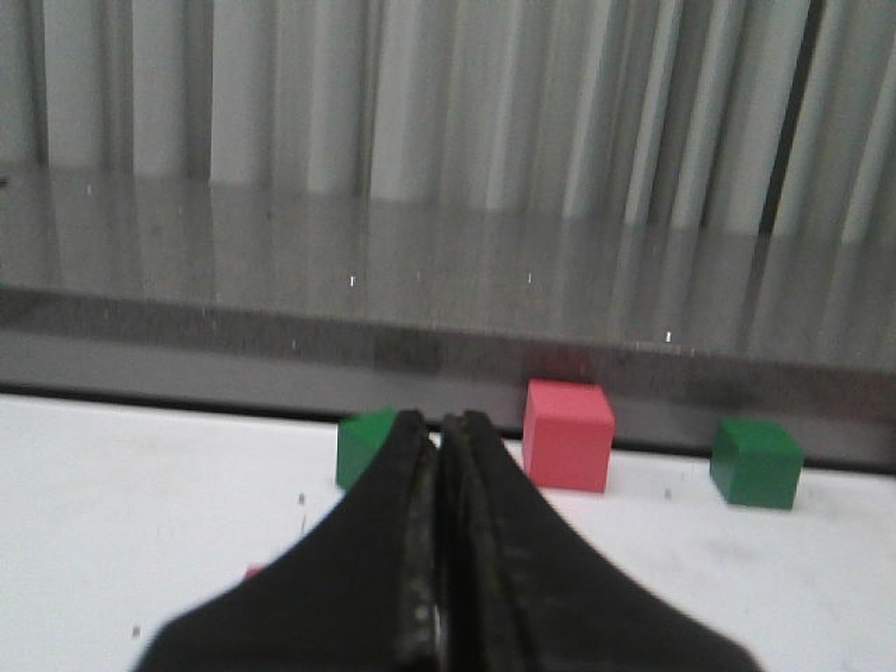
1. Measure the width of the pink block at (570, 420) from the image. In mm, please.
about 66 millimeters
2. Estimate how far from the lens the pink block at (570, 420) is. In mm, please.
about 510 millimeters
